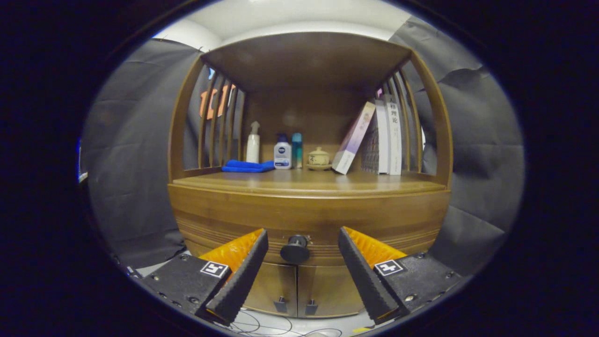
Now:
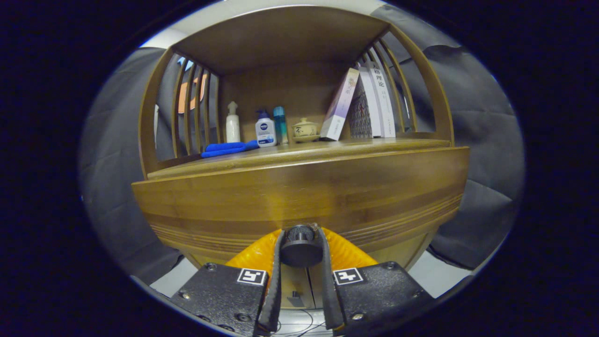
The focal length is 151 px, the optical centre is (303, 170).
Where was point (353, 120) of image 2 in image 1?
[364, 153]
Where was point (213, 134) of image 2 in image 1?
[234, 145]
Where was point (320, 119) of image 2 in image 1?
[334, 149]
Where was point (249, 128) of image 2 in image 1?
[268, 149]
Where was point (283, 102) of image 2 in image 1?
[302, 127]
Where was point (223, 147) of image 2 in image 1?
[243, 165]
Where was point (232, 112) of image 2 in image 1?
[254, 131]
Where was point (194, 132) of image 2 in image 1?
[216, 147]
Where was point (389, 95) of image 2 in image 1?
[401, 132]
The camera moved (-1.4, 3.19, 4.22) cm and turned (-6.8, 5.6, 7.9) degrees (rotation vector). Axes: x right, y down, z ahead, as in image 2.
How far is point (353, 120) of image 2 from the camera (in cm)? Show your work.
Same point in image 1: (364, 153)
Lens distortion: too large to triangulate
Depth by eye ≈ 43.4 cm
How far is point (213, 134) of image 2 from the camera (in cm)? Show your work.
Same point in image 1: (234, 145)
Lens distortion: too large to triangulate
Depth by eye ≈ 41.9 cm
